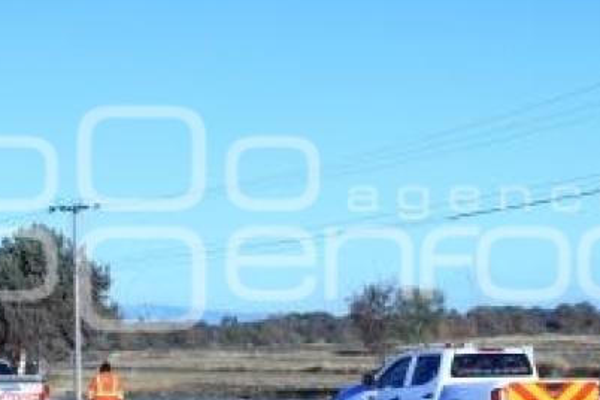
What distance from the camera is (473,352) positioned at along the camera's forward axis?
28876 mm

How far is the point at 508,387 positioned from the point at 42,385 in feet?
57.1

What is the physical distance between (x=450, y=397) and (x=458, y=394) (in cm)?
19

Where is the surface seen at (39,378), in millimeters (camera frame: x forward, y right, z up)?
(42832, -5811, -3986)

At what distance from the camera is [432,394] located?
93.6 feet

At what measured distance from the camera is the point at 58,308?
79.0m

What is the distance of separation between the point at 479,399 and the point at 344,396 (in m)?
3.73

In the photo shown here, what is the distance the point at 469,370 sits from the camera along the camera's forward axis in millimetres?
28768

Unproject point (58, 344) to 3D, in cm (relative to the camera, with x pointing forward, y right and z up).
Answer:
(7966, -1001, -599)

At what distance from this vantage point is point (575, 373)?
221ft

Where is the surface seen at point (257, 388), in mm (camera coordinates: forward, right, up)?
(73023, -1626, -7229)

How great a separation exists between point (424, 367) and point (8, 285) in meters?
52.6

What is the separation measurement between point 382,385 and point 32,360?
5040 cm

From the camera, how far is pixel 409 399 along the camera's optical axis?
29.1 metres

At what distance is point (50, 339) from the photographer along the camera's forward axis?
3127 inches

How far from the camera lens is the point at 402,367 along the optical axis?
97.7 feet

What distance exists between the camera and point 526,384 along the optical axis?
2742 centimetres
